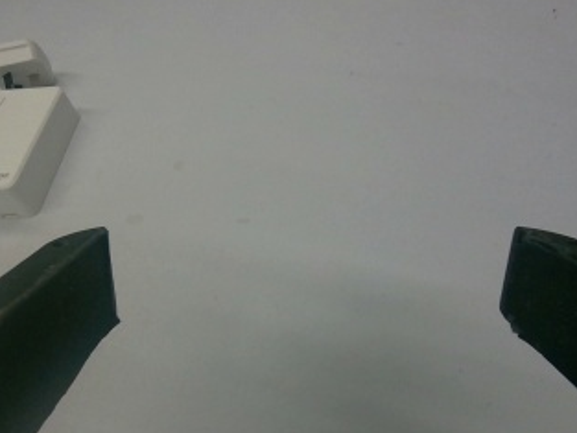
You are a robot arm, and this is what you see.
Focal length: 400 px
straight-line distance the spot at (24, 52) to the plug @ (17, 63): 0.9 centimeters
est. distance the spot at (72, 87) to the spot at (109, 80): 2.8 centimeters
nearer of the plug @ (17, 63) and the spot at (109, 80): The plug @ (17, 63)
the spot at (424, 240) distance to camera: 19.3 centimeters
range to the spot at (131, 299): 17.8 centimeters
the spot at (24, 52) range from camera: 26.1 centimeters
